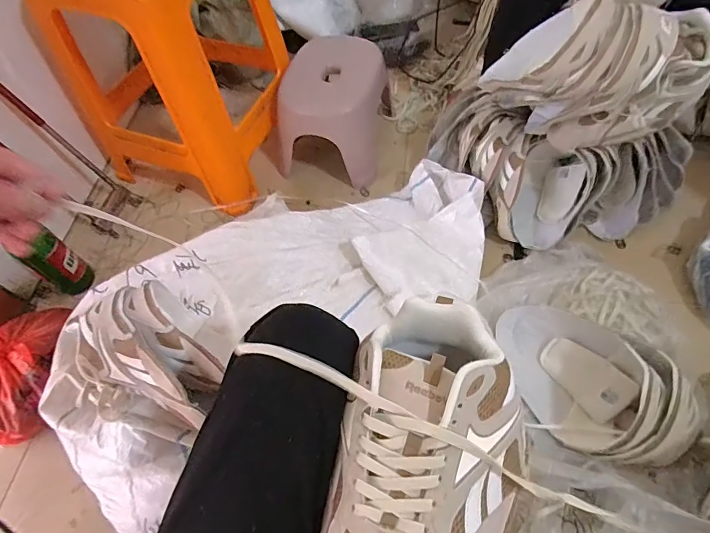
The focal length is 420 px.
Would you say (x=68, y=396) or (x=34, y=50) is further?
(x=34, y=50)

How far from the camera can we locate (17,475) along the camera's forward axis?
0.665m

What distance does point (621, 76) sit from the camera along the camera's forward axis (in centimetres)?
60.0

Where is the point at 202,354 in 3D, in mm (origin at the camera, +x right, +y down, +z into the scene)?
(-202, 117, 563)

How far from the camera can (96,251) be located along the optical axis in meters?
0.888

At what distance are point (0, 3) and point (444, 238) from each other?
94.9cm

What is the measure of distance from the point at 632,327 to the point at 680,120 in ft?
1.923

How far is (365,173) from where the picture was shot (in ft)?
3.151

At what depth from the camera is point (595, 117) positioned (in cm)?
71.9

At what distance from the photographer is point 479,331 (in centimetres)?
36.0

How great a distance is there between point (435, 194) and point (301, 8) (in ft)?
2.187

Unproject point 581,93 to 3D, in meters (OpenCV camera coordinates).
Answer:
(0.343, -0.262, 0.642)

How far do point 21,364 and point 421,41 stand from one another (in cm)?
113.4

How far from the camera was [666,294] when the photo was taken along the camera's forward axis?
764 mm

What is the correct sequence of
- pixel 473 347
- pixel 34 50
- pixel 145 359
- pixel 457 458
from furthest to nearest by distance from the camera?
pixel 34 50 → pixel 145 359 → pixel 473 347 → pixel 457 458

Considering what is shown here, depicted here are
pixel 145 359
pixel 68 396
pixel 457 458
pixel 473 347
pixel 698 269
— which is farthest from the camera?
pixel 698 269

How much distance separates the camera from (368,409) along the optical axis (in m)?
0.314

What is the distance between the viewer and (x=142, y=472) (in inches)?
22.14

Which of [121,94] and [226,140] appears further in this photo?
[121,94]

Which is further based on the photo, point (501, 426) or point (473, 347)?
point (473, 347)

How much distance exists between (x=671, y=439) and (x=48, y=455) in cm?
91.5

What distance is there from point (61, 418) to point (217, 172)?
51.0 centimetres

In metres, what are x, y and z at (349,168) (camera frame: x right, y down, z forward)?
(-0.013, -0.218, 0.943)
